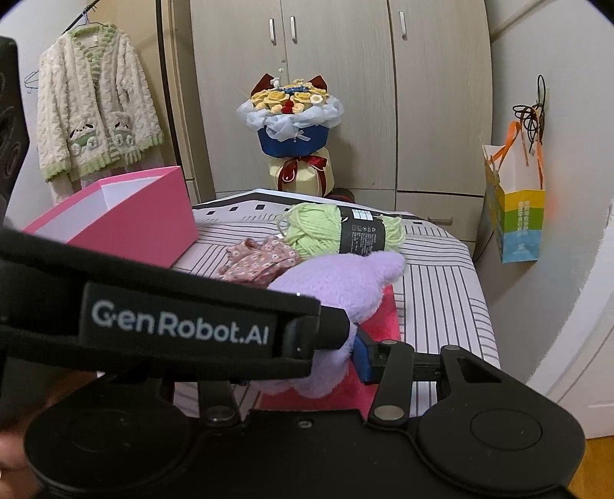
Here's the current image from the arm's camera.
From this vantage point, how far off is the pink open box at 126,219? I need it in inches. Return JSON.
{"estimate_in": 10.6}
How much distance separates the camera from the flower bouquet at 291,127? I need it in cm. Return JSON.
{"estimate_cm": 66.7}
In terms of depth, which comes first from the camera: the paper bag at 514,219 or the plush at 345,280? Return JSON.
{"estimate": "plush"}
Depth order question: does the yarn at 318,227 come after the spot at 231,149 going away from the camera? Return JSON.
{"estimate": false}
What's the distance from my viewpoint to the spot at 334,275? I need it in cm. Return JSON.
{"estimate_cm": 15.4}
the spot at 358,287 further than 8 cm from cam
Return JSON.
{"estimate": true}
